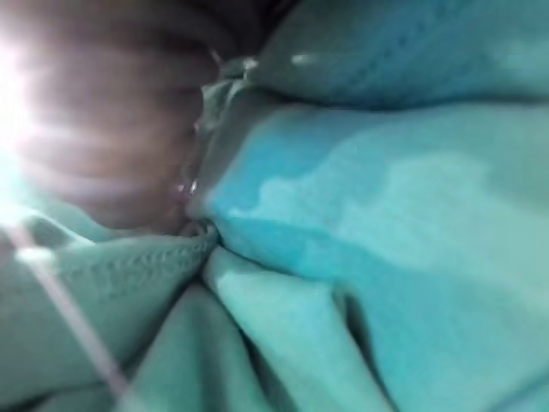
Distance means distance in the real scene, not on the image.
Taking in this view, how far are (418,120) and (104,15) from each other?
0.100m

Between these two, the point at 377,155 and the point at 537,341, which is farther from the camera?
the point at 377,155

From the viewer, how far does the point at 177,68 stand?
0.273 feet

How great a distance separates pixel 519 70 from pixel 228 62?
7.1 cm

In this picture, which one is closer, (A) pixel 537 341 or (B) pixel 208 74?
(A) pixel 537 341

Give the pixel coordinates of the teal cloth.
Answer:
(360, 215)

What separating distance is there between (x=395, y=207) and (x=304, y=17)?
0.180ft

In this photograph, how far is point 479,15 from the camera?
0.203 feet

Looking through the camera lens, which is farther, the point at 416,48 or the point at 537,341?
the point at 416,48

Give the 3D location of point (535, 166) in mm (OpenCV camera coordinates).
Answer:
(57, -11, 55)

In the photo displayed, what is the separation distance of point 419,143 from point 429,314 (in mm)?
42

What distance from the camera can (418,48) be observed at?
7.2cm

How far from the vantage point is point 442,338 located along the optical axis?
63mm

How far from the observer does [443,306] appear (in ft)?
0.205

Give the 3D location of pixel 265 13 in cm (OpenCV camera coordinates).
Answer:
(0.1, -5.2, 6.8)

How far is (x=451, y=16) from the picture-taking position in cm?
6.4

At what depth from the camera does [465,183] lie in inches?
2.38

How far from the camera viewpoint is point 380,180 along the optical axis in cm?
7.0
